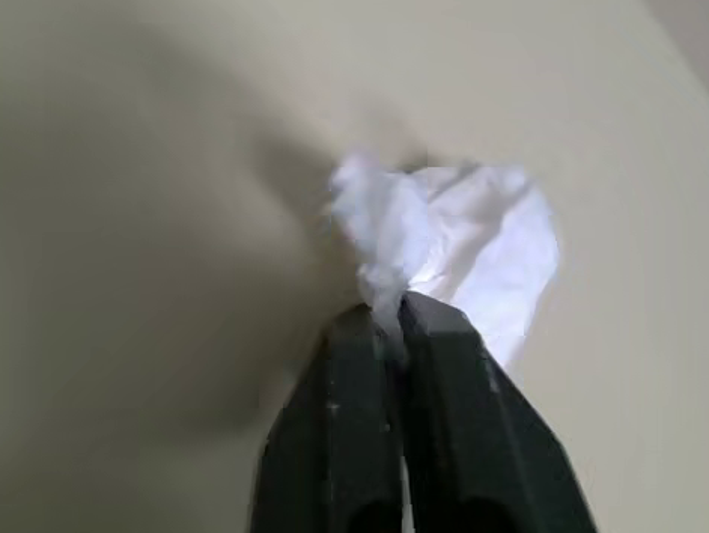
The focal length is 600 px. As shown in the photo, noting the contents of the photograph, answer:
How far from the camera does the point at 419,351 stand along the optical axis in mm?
74

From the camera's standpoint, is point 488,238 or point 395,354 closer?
point 395,354

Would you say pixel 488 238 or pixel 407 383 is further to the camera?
pixel 488 238

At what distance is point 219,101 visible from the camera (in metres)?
0.104

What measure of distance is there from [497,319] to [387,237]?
0.130ft

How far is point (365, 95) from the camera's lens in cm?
13.1

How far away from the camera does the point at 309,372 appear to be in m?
0.071

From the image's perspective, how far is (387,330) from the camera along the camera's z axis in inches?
3.34

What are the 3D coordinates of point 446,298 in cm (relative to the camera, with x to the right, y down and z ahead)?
(1.7, 0.6, 11.1)

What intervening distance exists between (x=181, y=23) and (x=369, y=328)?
2.57 inches

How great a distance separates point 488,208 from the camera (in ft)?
0.407

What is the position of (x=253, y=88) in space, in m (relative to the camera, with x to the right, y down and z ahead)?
(-0.019, -0.033, 0.110)

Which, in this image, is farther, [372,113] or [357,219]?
[372,113]

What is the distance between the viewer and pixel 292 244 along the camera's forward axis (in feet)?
0.345

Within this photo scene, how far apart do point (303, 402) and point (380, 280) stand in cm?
2.7

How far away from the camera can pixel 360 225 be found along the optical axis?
0.318ft

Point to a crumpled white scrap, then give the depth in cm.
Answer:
(450, 244), 11.5 cm
